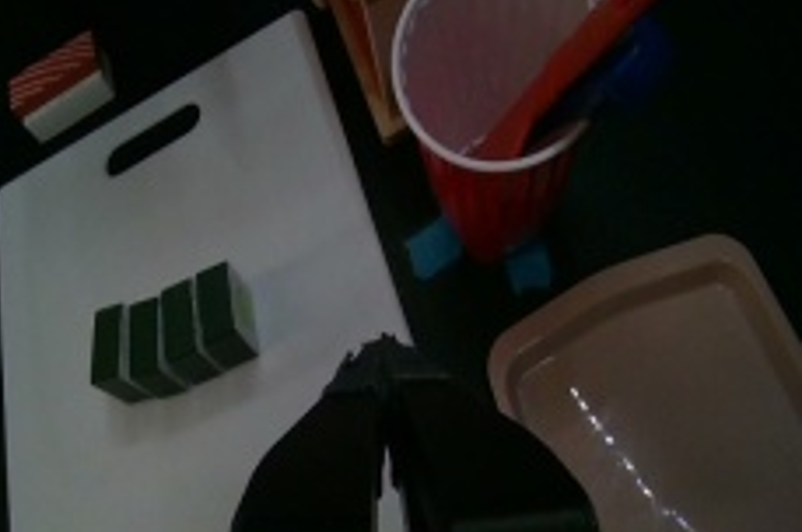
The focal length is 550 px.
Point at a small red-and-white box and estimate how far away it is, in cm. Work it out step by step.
Location: (61, 85)
Opposite edges: (17, 118), (105, 60)
Apparent span = √((105 − 17)² + (118 − 60)²) = 105 px
Physical span ≈ 8.0 cm
Depth = focal length × physical span ÷ apparent span = 550 × 8.0 ÷ 105 = 41.9 cm
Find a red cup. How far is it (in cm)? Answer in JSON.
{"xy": [509, 64], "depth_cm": 31.7}
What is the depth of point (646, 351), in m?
0.310
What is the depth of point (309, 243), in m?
0.370
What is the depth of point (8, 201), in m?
0.454
